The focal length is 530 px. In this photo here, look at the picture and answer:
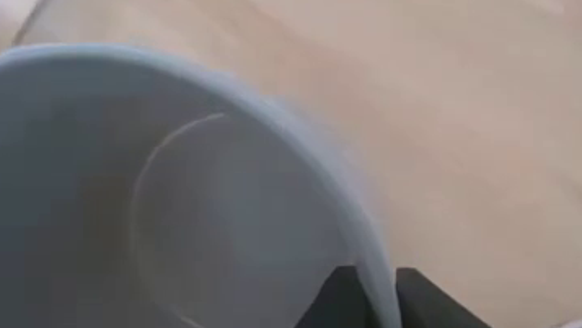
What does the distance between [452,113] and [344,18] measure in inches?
2.35

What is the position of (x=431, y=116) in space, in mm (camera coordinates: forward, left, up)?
(212, -56, 19)

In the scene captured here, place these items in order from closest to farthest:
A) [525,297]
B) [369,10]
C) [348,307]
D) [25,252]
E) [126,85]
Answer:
1. [348,307]
2. [126,85]
3. [25,252]
4. [525,297]
5. [369,10]

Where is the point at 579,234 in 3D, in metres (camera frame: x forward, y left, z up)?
(0.194, -0.111, -0.027)

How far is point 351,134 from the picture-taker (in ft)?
0.71

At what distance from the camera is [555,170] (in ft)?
0.65

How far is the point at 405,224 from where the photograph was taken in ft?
0.68

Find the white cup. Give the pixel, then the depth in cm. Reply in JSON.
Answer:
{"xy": [111, 257], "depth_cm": 15.3}

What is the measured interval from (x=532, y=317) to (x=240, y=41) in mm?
162

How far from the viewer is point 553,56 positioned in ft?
0.68

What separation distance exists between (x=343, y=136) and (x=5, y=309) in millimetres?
132

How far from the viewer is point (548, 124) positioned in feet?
0.66

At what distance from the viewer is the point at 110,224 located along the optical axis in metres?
0.15

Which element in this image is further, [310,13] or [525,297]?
[310,13]

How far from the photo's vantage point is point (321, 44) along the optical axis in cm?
22.5

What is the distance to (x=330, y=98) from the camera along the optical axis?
0.22 metres

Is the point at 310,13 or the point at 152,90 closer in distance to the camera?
the point at 152,90

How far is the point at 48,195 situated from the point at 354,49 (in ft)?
0.44
